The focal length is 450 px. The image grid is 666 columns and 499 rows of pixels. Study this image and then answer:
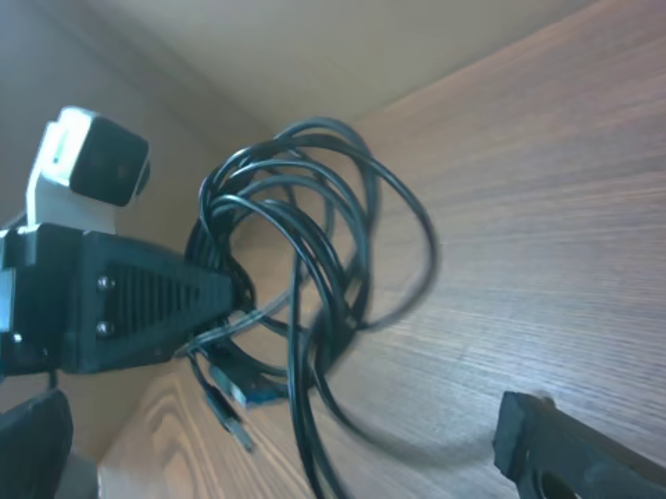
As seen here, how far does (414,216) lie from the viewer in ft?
1.59

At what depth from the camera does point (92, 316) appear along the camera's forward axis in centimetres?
19.1

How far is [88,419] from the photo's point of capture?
33.20 inches

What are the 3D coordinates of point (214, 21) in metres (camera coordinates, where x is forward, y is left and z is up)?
(0.764, 0.207, 0.399)

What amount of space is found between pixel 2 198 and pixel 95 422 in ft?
1.54

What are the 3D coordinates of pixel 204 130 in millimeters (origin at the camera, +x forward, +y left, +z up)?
(960, 281, 259)

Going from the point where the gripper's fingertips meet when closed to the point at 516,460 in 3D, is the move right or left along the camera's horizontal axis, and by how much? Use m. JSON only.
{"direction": "right", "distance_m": 0.046}

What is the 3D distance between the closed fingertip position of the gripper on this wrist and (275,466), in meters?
0.36

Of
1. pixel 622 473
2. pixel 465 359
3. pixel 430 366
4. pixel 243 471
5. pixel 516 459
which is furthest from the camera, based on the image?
pixel 243 471

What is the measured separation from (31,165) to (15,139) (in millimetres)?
57

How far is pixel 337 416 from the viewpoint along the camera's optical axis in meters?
0.37

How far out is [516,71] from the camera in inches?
19.52

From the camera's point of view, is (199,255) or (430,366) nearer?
(199,255)

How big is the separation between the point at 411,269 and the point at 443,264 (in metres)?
0.04

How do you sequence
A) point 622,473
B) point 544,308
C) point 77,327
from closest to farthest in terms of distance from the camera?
1. point 622,473
2. point 77,327
3. point 544,308

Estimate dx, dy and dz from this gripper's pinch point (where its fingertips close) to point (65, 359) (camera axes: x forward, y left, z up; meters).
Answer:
(0.097, 0.111, -0.015)

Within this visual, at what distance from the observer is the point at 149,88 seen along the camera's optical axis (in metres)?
0.91

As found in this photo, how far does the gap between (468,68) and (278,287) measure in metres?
0.39

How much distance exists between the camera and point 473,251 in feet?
1.26

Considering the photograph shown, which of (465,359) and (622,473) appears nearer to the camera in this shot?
(622,473)

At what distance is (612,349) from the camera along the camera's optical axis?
0.26 m

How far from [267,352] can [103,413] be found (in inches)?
20.27

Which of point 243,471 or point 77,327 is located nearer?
point 77,327

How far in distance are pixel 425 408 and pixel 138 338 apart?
8.43 inches

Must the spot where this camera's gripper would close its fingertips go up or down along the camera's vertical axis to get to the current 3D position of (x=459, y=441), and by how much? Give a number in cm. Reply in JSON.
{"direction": "down", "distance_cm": 8.6}

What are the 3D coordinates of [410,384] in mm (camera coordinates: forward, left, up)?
(349, -58, -103)

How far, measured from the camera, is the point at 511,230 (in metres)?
0.36
